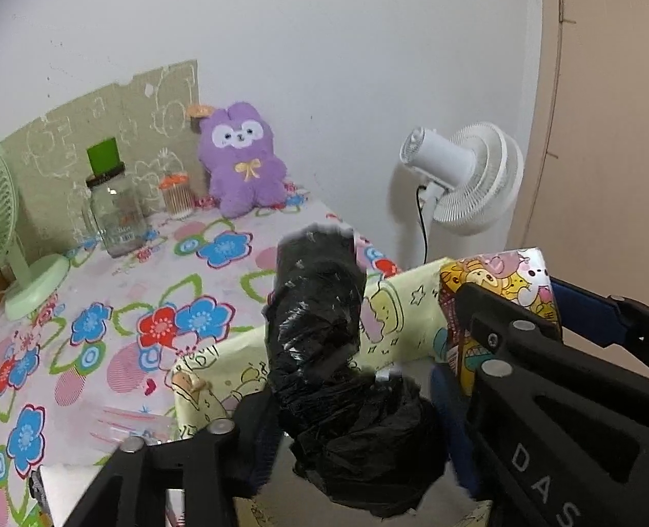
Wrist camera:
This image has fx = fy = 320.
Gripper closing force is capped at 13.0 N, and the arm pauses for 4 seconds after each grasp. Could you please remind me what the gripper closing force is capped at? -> 13.0 N
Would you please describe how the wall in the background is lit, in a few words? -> Soft, fairly even indoor light
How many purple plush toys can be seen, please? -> There is one purple plush toy.
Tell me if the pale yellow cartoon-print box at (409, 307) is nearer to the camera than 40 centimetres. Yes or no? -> Yes
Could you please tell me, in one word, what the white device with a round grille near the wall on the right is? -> Fan
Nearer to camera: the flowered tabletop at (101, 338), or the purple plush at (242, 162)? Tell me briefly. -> The flowered tabletop is closer.
